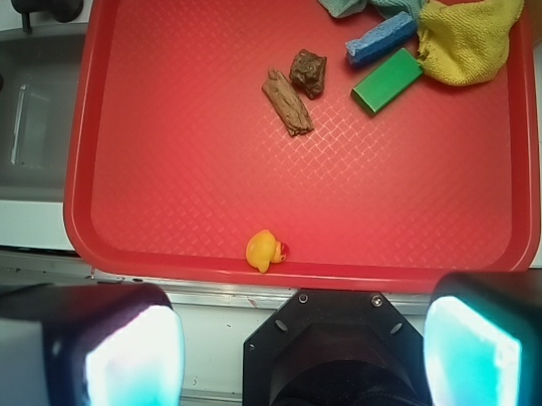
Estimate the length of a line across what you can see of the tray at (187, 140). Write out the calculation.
Real size ≈ 42.0 cm
Edges: (75, 111), (536, 129)
Apparent size = √((536 - 75)² + (129 - 111)²) = 461 px
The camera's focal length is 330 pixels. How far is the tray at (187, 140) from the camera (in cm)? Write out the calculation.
Depth = focal length × real size / apparent size = 330 × 42.0 / 461 = 30.1 cm
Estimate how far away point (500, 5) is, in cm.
26.2
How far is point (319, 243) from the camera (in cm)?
29.0
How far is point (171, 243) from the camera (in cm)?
29.3
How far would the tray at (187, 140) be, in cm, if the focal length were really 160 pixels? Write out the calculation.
Depth = focal length × real size / apparent size = 160 × 42.0 / 461 = 14.6 cm
